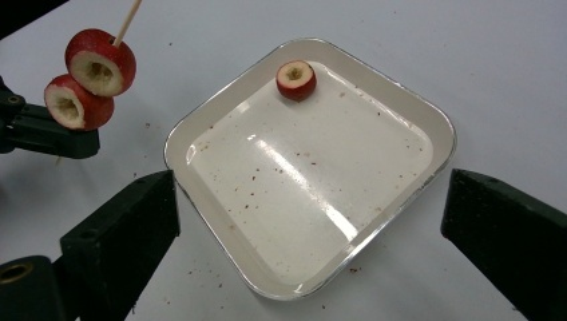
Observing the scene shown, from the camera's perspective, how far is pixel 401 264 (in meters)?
0.157

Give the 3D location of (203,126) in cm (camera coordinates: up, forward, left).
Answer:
(2.6, 22.5, 6.1)

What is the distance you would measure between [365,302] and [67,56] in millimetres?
195

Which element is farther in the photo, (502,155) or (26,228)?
(26,228)

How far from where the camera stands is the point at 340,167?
18.7 centimetres

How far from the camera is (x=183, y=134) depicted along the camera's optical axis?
0.218m

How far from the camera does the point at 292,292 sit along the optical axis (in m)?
0.149

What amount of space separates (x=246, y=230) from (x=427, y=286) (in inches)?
4.11

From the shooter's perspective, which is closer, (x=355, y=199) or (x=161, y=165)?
(x=355, y=199)

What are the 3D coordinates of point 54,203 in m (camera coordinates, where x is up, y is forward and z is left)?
(-0.034, 0.227, 0.180)

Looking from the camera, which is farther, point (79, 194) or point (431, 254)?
point (79, 194)

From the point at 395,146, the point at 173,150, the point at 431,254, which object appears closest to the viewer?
the point at 431,254

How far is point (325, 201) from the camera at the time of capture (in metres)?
0.179

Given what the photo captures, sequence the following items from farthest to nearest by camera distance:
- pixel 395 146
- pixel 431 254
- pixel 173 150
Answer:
1. pixel 173 150
2. pixel 395 146
3. pixel 431 254

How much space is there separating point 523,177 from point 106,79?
0.234m

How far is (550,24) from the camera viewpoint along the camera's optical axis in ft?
0.687

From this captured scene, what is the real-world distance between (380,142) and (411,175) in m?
0.029

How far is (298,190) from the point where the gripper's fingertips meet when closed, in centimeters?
7.5

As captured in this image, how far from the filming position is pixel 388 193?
0.173m

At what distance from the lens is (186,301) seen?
171mm

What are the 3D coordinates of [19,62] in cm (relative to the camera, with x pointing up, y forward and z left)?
(11.6, 34.2, 31.1)

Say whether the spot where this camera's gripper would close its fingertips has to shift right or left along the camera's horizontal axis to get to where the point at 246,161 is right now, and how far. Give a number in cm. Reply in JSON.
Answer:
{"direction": "left", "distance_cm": 3.4}

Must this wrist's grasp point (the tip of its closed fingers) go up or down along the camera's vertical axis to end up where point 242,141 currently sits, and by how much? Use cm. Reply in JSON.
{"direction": "up", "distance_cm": 2.1}

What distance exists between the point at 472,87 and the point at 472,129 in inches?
1.35

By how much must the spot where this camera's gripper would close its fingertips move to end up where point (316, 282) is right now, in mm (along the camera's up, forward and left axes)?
(-56, 35, -8)

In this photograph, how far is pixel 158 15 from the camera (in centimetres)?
32.8

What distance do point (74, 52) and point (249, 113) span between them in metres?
0.115
